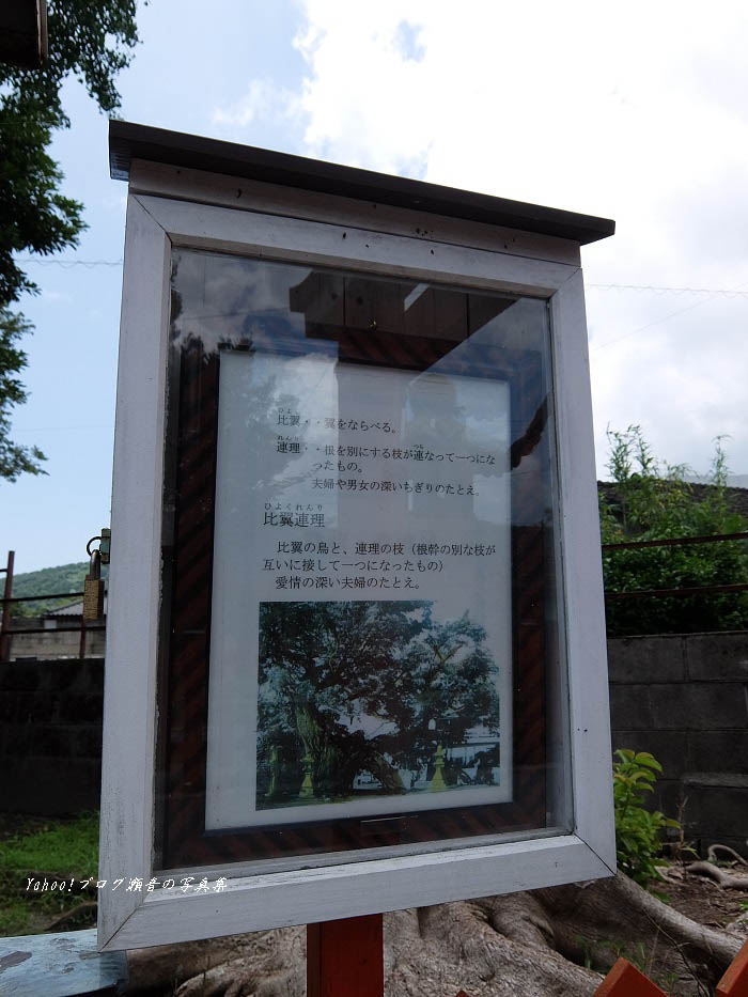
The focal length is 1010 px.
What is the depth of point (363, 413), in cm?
80.8
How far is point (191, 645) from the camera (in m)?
0.740
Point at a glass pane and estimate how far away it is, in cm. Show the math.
Position in the image: (355, 567)
Edge pixels: (351, 277), (363, 854)
Size in pixels = sqrt((363 - 351)**2 + (854 - 277)**2) = 577 px
True size ~ 45.1 cm
Depth = focal length * true size / size in pixels = 1010 * 45.1 / 577 = 78.9 cm
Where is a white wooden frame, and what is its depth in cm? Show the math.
Position in the image: (141, 520)
Edge pixels: (317, 195), (339, 916)
Size in pixels = sqrt((339 - 317)**2 + (916 - 195)**2) = 721 px
True size ~ 54.0 cm
Depth = focal length * true size / size in pixels = 1010 * 54.0 / 721 = 75.6 cm
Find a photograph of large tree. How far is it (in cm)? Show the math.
Position in the image: (371, 703)
Edge pixels: (258, 703), (497, 703)
Size in pixels = 497 - 258 = 239 px
True size ~ 18.5 cm
Depth = focal length * true size / size in pixels = 1010 * 18.5 / 239 = 78.2 cm
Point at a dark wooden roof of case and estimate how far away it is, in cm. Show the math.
Position in the image: (340, 181)
Edge pixels: (109, 138), (613, 228)
Size in pixels = sqrt((613 - 109)**2 + (228 - 138)**2) = 512 px
True size ~ 39.6 cm
Depth = focal length * true size / size in pixels = 1010 * 39.6 / 512 = 78.1 cm
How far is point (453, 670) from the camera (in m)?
0.810
